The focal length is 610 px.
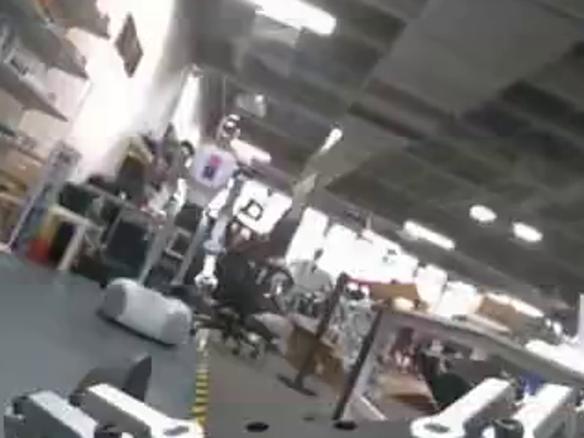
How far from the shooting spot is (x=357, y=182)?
28.347ft

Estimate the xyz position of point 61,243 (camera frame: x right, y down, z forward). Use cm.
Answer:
(-225.4, 23.6, 586.8)

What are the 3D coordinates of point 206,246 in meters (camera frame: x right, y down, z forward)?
(-0.617, 0.198, 4.334)

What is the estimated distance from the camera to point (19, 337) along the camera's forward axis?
2.565 metres

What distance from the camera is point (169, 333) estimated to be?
417.7 centimetres

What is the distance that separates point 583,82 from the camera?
4947 mm

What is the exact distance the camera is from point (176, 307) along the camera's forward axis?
13.887ft

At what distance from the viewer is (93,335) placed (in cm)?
336.2

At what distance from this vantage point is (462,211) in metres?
8.562

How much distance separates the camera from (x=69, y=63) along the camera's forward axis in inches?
155.63

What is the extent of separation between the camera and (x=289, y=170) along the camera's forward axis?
8.636 metres
